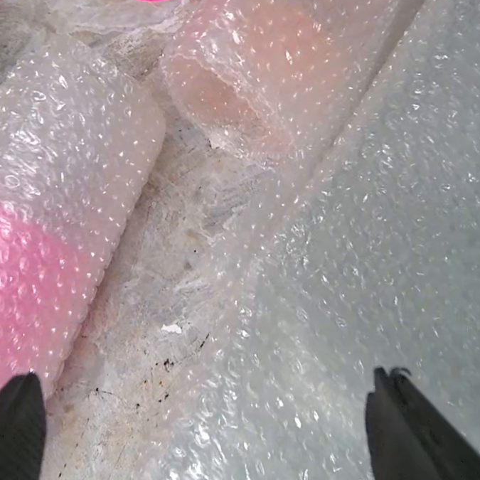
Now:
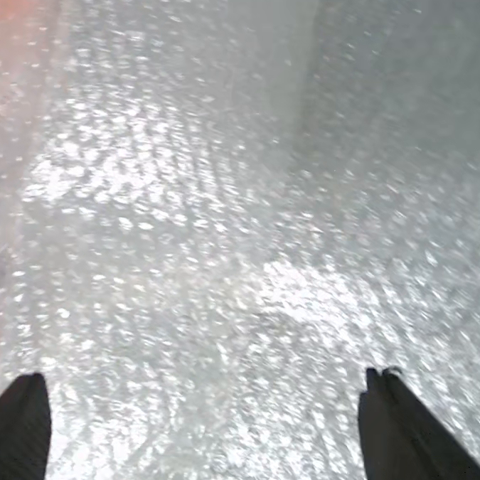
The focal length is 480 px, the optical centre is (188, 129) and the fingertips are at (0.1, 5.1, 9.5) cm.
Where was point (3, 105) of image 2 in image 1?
[255, 153]
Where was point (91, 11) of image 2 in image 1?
[411, 115]
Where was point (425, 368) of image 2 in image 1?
out of view
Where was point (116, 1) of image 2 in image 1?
[440, 118]
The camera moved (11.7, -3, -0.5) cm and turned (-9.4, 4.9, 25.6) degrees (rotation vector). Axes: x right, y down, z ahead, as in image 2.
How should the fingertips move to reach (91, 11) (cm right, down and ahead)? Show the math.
Match in image 1: (411, 115)
Lens distortion: small
Corrected for the turn = (411, 115) rotated by (9.4, -4.9, -25.6) degrees = (326, -48)
Disparity in x = 326 - 91 = 235 px
Pixels from centre = 326 - 188 = 138 px
Depth = (focal length · move right - pixels from centre · move ahead) / disparity = (480 · 11.7 - 138 · (-0.5)) / 235 = (5616 - (-69)) / 235 = 5685 / 235 = 24.2 cm
Right of the camera ≈ -4.9 cm
Down from the camera ≈ -5.5 cm
From the fingertips = (right, down, depth) - fingertips = (-4.9, -5.5, 24.2) - (0.1, 5.1, 9.5) = (-5.0, -10.6, 14.7) cm
Would the fingertips close on that exact spot? no
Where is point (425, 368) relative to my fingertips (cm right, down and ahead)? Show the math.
Match in image 1: out of view, so can't triangulate
Depth by eye ≈ 21.0 cm
Right of the camera ≈ 10.4 cm
Down from the camera ≈ 9.8 cm
From the fingertips = (right, down, depth) - fingertips = (10.4, 9.8, 21.0) - (0.1, 5.1, 9.5) = (10.3, 4.7, 11.5) cm
Would the fingertips close on that exact spot? no
